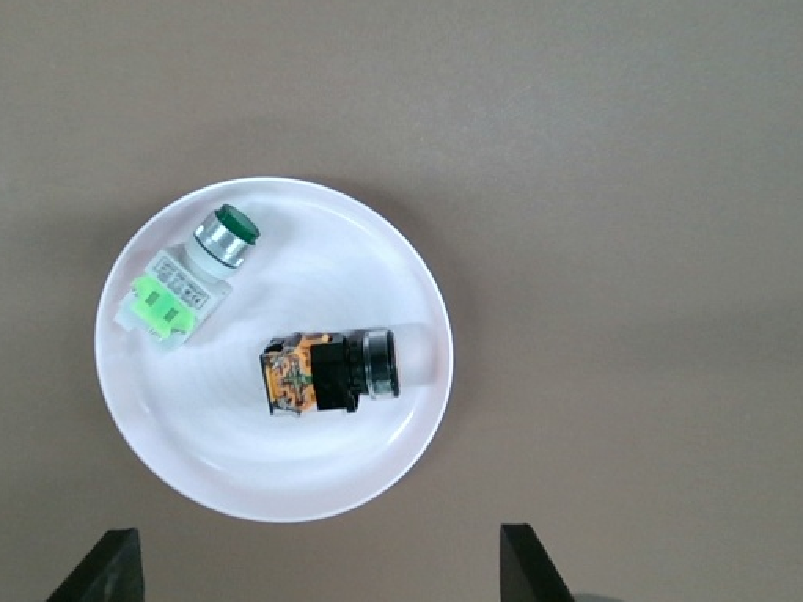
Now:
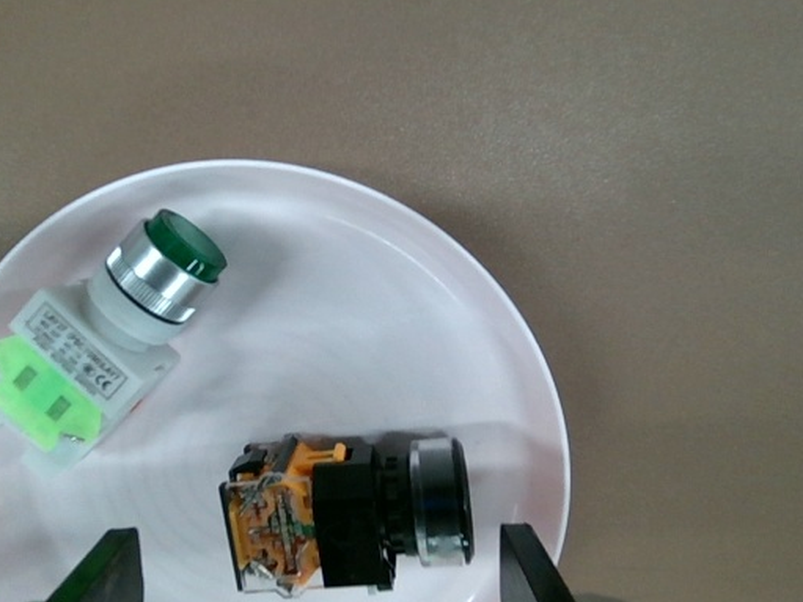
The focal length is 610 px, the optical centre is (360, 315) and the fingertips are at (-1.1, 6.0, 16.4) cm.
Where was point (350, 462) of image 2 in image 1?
[331, 343]
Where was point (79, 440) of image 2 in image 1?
[182, 333]
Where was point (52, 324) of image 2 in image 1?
[168, 268]
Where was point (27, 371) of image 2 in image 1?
[153, 294]
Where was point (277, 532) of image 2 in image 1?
[291, 380]
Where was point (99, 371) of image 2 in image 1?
[194, 293]
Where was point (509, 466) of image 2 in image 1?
[422, 348]
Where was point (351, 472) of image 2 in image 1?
[331, 347]
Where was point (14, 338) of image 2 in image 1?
[147, 276]
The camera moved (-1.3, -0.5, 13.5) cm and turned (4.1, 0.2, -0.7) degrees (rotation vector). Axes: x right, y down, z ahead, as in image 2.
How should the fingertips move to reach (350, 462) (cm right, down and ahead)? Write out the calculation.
In image 1: (331, 343)
Lens distortion: small
Without the rotation = (331, 343) rotated by (-4.1, -0.2, 0.7) degrees = (328, 387)
Parallax in y = 387 − 462 = -75 px
Pixels from centre = 387 − 315 = 72 px
Depth = (focal length × move down − pixels from centre × move ahead) / parallax = (610 × (-0.5) − 72 × 13.5) / (-75) = (-305 − 972) / (-75) = -1277 / (-75) = 17.0 cm
Right of the camera = (x − centre x) × depth / focal length = (350 − 360) × 17.0 / 610 = -0.3 cm
Down from the camera = (y − centre y) × depth / focal length = (462 − 315) × 17.0 / 610 = 4.1 cm
Offset = (right, down, depth) − fingertips = (-0.3, 4.1, 17.0) − (-1.1, 6.0, 16.4) = (0.8, -1.9, 0.6) cm
Would closing now pinch that exact spot? maybe
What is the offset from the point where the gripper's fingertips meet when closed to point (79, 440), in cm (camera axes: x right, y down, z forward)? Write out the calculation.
In image 1: (182, 333)
Lens distortion: small
Without the rotation = (182, 333) rotated by (-4.1, -0.2, 0.7) degrees = (178, 375)
Parallax in x = 178 − 79 = 99 px
Pixels from centre = 178 − 360 = -182 px
Depth = (focal length × move right − pixels from centre × move ahead) / parallax = (610 × (-1.3) − (-182) × 13.5) / 99 = (-793 − (-2457)) / 99 = 1664 / 99 = 16.8 cm
Right of the camera = (x − centre x) × depth / focal length = (79 − 360) × 16.8 / 610 = -7.7 cm
Down from the camera = (y − centre y) × depth / focal length = (440 − 315) × 16.8 / 610 = 3.4 cm
Offset = (right, down, depth) − fingertips = (-7.7, 3.4, 16.8) − (-1.1, 6.0, 16.4) = (-6.6, -2.6, 0.4) cm
Would closing now pinch that exact spot? no
